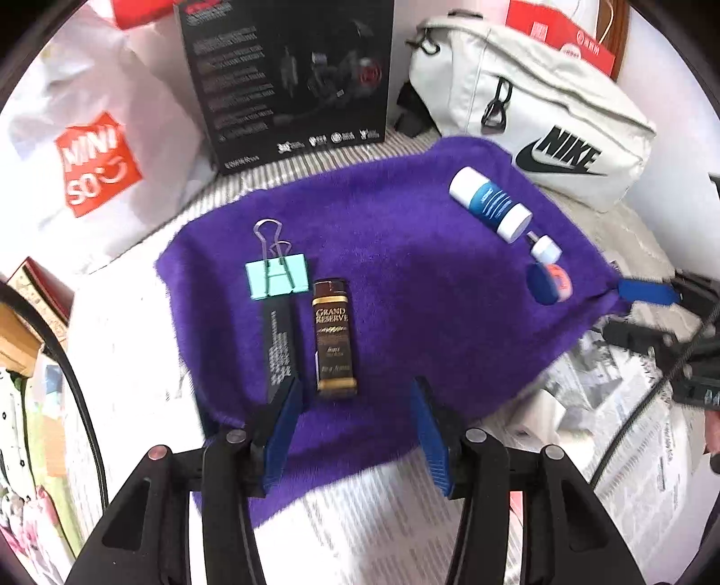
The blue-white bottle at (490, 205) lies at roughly 20.5 centimeters from the camera.
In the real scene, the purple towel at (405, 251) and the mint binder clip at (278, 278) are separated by 9.9 centimeters, point to point.
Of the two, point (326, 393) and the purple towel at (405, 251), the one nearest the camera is point (326, 393).
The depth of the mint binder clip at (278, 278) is 18.7 centimeters.
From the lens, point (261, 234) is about 21.1 centimeters away.
